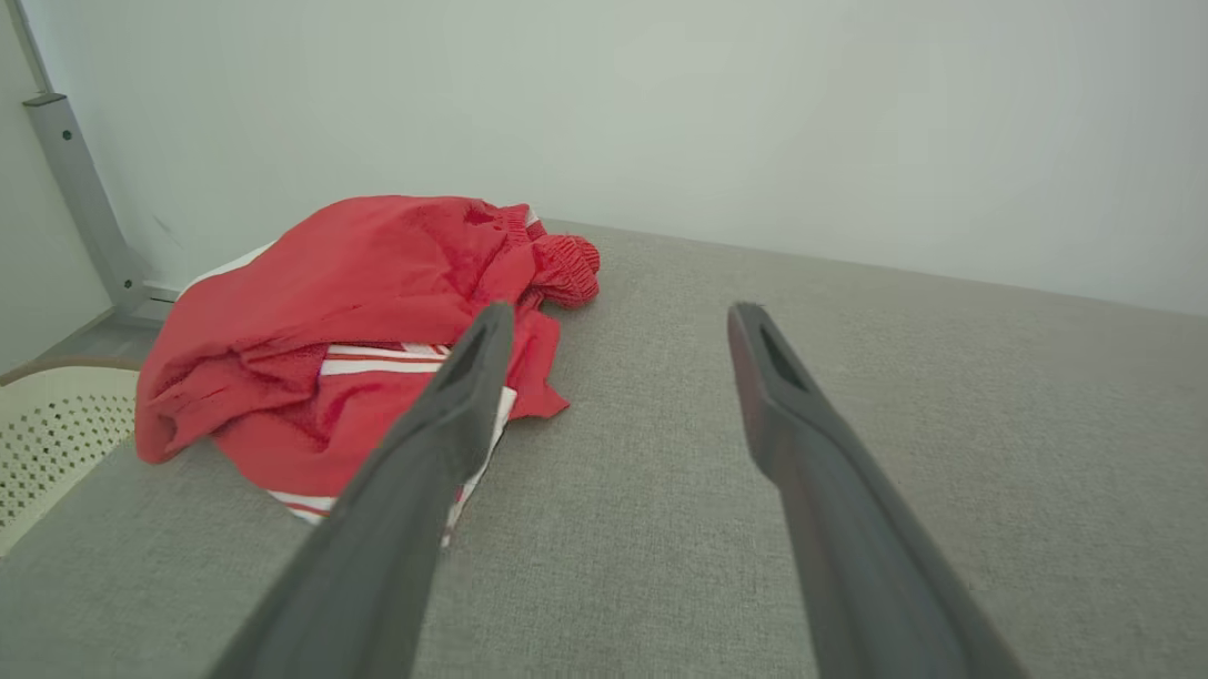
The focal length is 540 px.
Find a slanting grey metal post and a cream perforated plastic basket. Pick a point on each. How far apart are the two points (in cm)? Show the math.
Slanting grey metal post: pixel (49, 109), depth: about 59.3 cm
Cream perforated plastic basket: pixel (73, 403), depth: about 58.2 cm
Offset across the image: about 34.4 cm
Depth offset = 59.3 - 58.2 = 1.1 cm
Straight-line distance = sqrt(offset across the image^2 + depth offset^2) = sqrt(34.4^2 + 1.1^2) = 34.4 cm
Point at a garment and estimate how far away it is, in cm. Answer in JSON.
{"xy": [310, 333], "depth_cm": 24.2}
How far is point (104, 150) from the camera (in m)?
0.680
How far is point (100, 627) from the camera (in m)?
0.199
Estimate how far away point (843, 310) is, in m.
0.399
